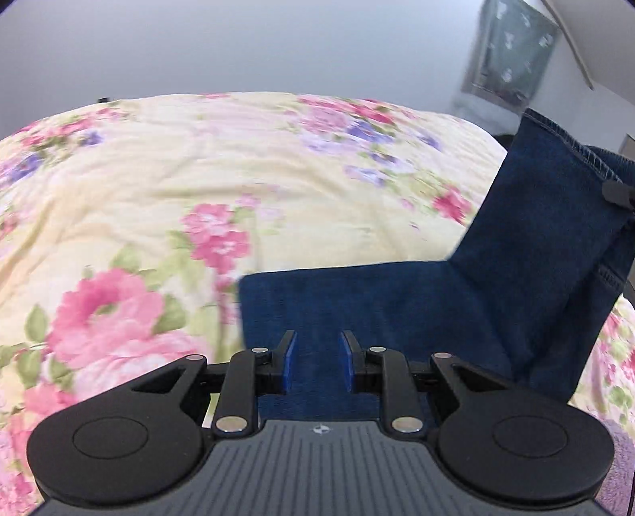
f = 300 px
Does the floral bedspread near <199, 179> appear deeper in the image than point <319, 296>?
yes
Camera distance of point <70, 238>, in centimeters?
30.5 centimeters
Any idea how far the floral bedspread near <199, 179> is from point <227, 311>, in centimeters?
24.0 centimeters
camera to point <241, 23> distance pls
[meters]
1.329 meters
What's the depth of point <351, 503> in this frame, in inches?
1.5 inches
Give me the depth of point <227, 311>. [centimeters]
29.2 centimeters
